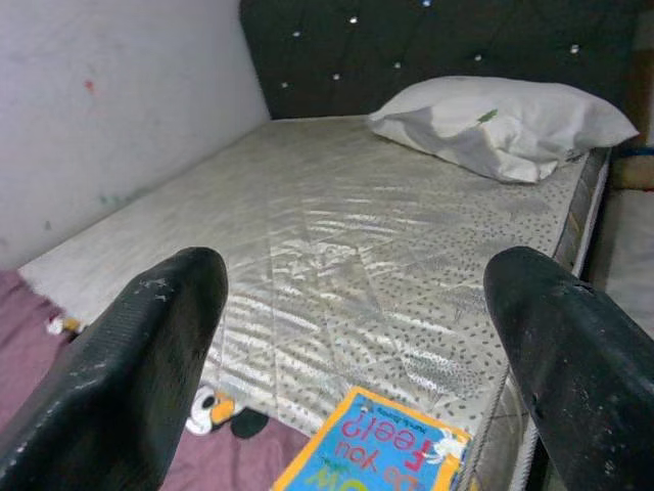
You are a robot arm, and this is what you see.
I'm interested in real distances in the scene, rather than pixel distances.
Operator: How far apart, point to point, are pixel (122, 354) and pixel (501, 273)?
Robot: About 8.0 centimetres
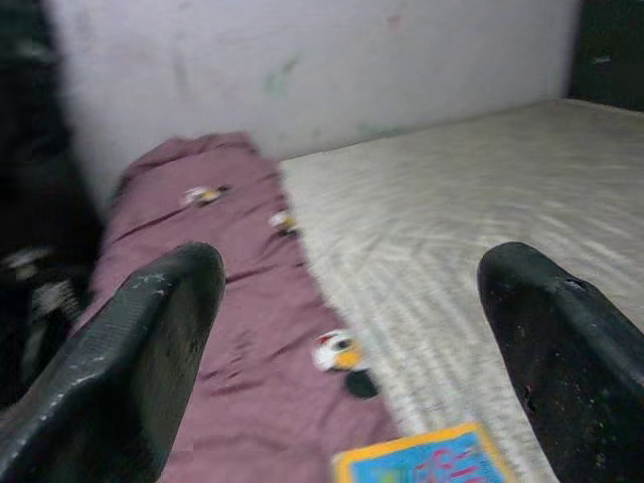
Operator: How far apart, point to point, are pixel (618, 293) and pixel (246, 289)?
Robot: About 61.1 centimetres
